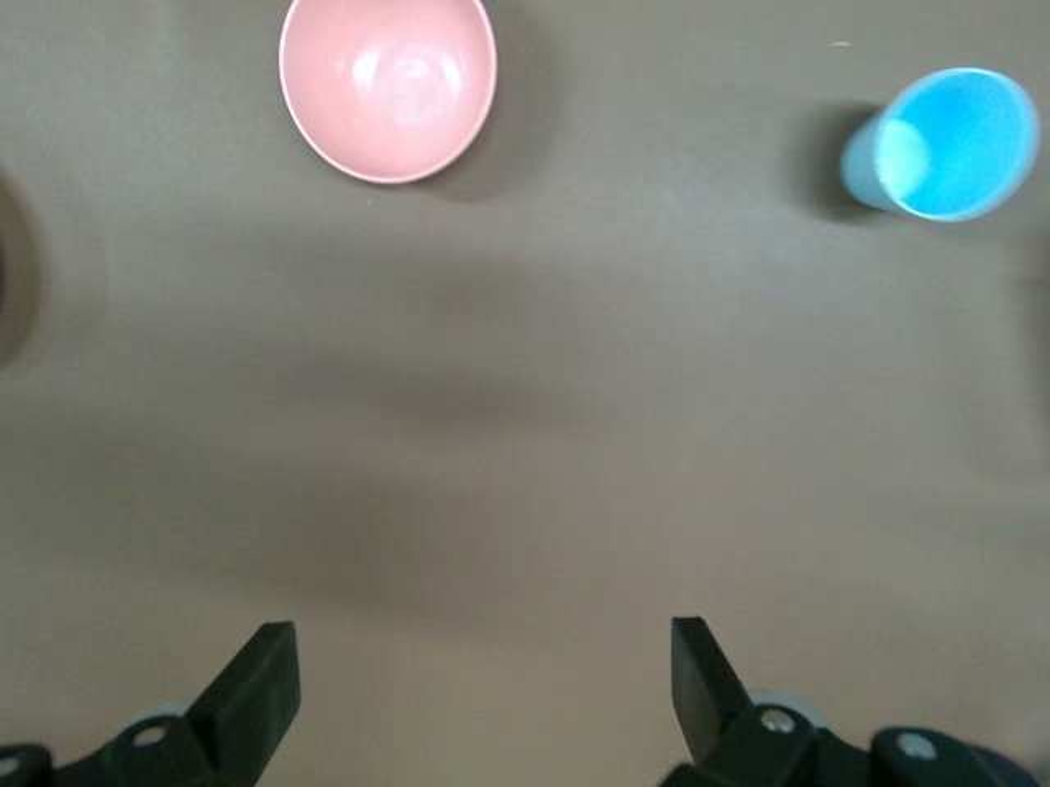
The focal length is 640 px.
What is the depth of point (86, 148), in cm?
46.6
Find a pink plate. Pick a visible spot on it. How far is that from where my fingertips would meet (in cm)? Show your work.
Where the fingertips would meet: pixel (487, 627), depth ~ 16.4 cm
Pink plate: pixel (388, 81), depth ~ 42.4 cm
Forward = object depth - fingertip depth = 42.4 - 16.4 = 26.0 cm
Right of the fingertips ~ -8.4 cm
Down from the fingertips ~ -27.1 cm
Distance = sqrt(forward**2 + right**2 + down**2) = sqrt(26.0**2 + (-8.4)**2 + (-27.1)**2) = 38.5 cm
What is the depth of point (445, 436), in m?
0.490
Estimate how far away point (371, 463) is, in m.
0.503
